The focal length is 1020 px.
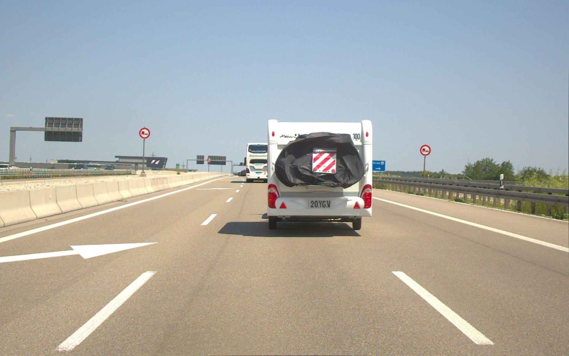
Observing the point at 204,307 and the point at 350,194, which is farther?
the point at 350,194

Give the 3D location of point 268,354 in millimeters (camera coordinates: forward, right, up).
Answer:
(8266, -112, -1454)

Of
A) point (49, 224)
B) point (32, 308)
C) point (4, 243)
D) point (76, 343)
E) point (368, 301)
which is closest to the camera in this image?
point (76, 343)

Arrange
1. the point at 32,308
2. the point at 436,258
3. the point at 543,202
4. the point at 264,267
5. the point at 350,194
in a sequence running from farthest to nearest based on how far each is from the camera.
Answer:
the point at 543,202 > the point at 350,194 > the point at 436,258 > the point at 264,267 > the point at 32,308

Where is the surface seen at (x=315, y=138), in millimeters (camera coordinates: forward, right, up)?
(20247, 654, 714)

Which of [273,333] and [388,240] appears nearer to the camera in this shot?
[273,333]

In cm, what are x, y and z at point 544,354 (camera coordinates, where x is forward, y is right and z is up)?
(835, 215, -147)

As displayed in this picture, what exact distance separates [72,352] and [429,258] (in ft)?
31.7

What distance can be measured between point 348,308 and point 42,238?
10.9 metres

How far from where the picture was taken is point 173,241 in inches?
795

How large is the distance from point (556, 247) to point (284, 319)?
11165 millimetres

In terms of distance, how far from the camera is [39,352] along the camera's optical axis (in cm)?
820

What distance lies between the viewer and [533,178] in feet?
132

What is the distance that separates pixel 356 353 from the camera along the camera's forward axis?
820 centimetres

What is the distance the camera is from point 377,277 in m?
14.1

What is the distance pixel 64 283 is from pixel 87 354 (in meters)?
5.00

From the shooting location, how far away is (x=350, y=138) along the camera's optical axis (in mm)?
20221

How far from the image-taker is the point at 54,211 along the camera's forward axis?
96.2 feet

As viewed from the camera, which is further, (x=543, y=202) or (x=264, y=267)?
(x=543, y=202)

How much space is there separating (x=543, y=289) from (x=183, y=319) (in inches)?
201

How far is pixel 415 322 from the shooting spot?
10000mm

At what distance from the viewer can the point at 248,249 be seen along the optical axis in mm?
18527

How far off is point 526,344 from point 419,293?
344 centimetres
